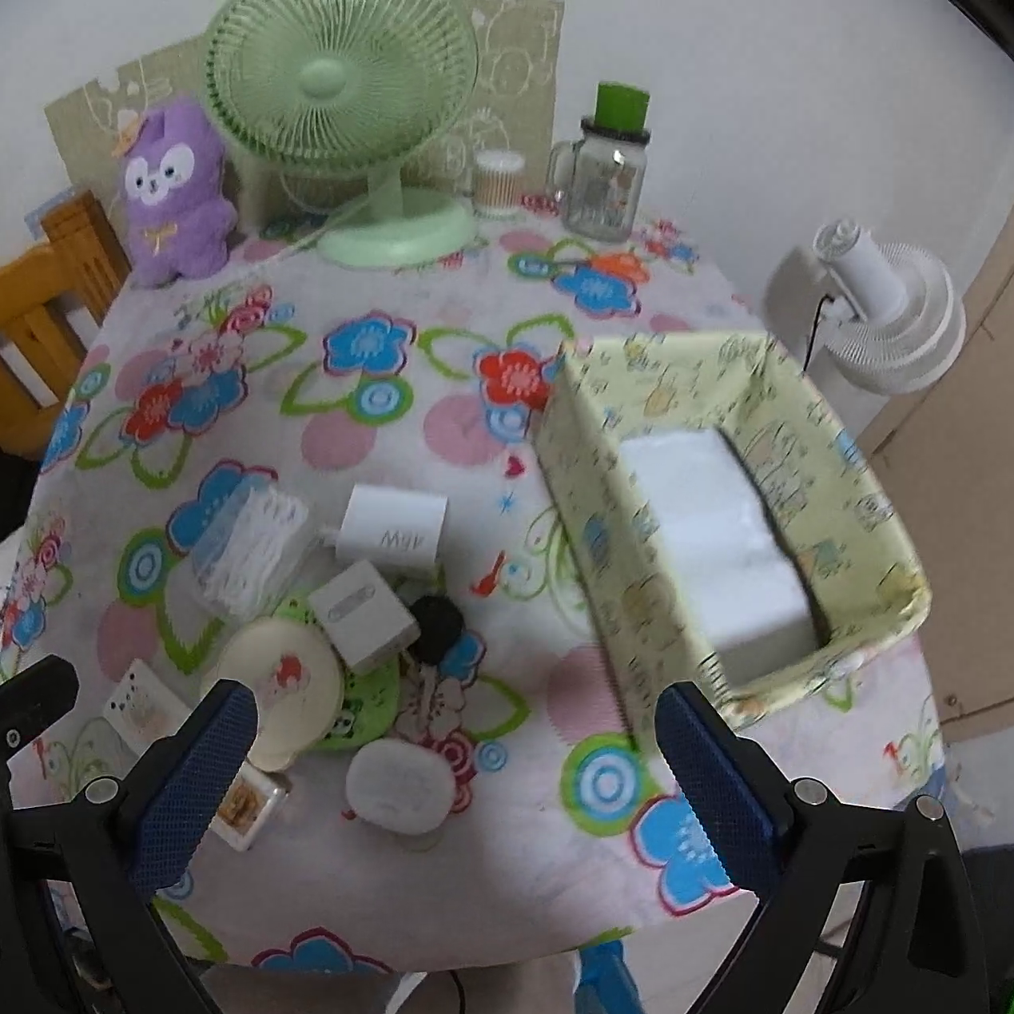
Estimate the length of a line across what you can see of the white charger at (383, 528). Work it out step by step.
Physical span ≈ 5.5 cm
Opposite edges: (342, 522), (439, 538)
Span in the image = √((439 - 342)² + (538 - 522)²) = 98 px
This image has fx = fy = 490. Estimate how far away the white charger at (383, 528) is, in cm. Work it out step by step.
Depth = focal length × physical span / span in the image = 490 × 5.5 / 98 = 27.5 cm
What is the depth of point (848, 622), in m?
0.220
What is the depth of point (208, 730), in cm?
8.7
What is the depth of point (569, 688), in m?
0.254
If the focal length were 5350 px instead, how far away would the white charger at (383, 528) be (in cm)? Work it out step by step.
Depth = focal length × physical span / span in the image = 5350 × 5.5 / 98 = 300.3 cm
